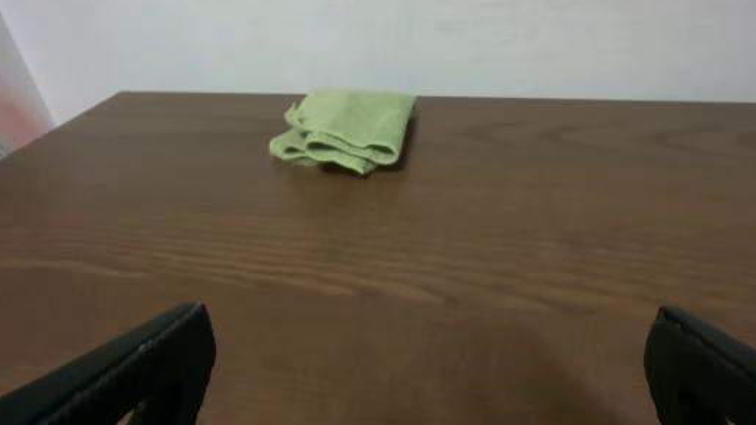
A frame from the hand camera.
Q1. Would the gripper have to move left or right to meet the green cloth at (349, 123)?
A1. Left.

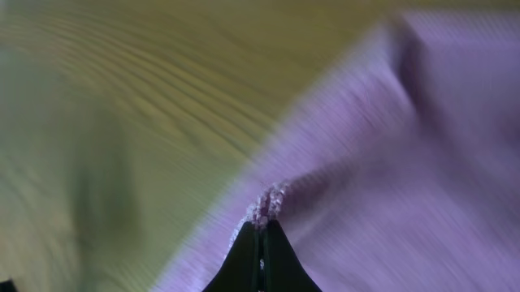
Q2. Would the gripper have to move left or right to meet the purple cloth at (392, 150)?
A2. Right.

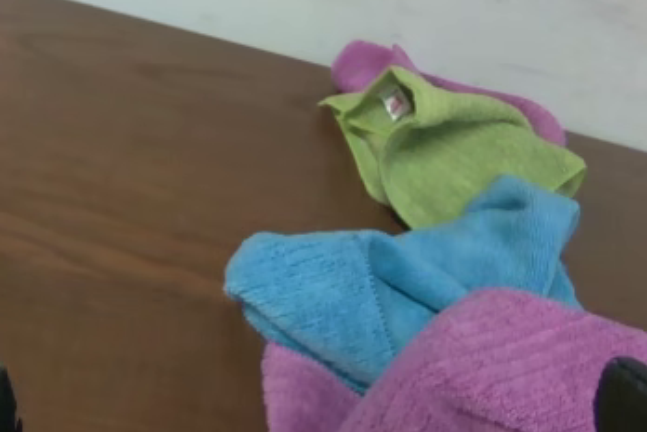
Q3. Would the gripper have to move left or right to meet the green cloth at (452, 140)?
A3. Right.

